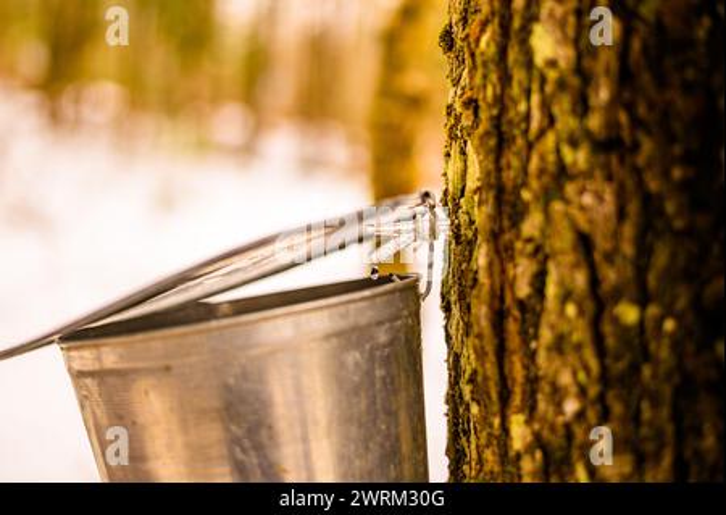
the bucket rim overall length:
27cm
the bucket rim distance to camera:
80cm
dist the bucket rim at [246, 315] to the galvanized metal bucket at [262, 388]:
5cm
